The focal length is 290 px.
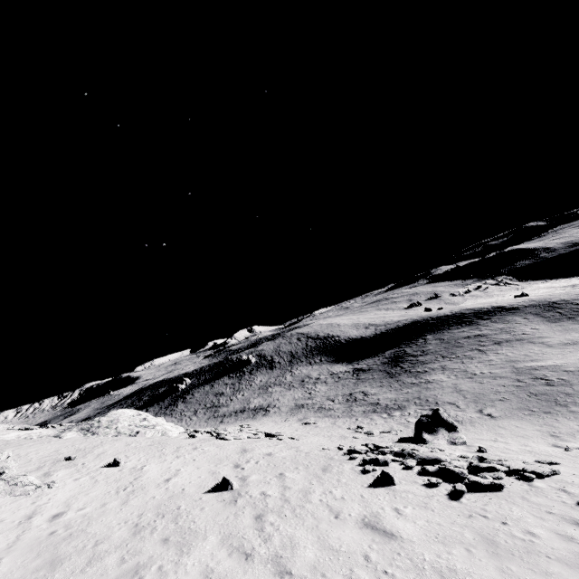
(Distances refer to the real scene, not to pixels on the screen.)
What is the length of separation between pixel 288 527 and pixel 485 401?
26.9 metres

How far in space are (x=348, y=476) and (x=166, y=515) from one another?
7.53 metres

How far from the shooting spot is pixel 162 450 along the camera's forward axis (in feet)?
62.1

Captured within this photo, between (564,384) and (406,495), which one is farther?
(564,384)

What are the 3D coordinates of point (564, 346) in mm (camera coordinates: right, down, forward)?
(36041, 7422, 38000)

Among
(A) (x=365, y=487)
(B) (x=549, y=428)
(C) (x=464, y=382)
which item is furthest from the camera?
(C) (x=464, y=382)

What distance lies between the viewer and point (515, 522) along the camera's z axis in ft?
28.1

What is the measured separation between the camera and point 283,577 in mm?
7098

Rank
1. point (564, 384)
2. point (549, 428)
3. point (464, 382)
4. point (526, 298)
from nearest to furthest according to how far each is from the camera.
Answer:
1. point (549, 428)
2. point (564, 384)
3. point (464, 382)
4. point (526, 298)

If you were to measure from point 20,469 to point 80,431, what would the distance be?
9759mm

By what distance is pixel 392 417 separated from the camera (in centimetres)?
3091

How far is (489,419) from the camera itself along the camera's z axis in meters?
24.3

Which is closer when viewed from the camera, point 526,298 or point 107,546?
point 107,546

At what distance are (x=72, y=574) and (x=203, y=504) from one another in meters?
4.15

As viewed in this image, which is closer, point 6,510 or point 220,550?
point 220,550

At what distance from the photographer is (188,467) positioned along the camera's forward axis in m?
15.4

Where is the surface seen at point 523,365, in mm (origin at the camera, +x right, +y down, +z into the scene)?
(27693, 8945, 34281)

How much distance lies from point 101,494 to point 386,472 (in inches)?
477

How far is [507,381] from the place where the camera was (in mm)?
30484

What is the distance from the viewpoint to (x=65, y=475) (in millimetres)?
14750

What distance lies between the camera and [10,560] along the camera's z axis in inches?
327

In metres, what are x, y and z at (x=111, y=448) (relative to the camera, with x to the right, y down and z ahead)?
(-12.02, 10.74, 19.58)

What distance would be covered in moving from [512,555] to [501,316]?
217 feet
